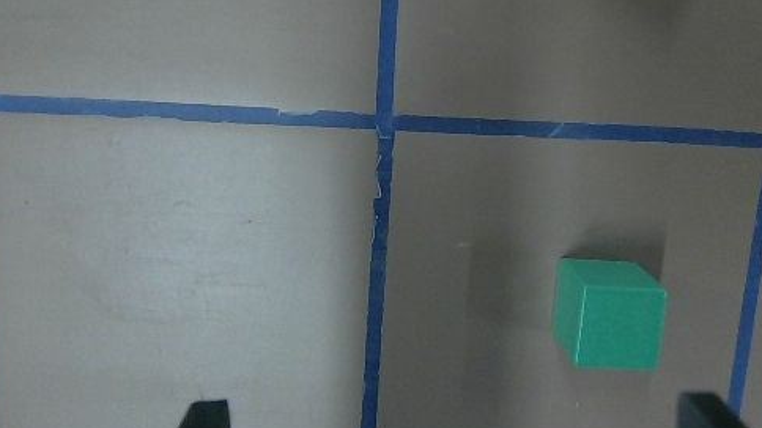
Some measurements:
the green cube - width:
6.3 centimetres.
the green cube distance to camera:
41.0 centimetres.
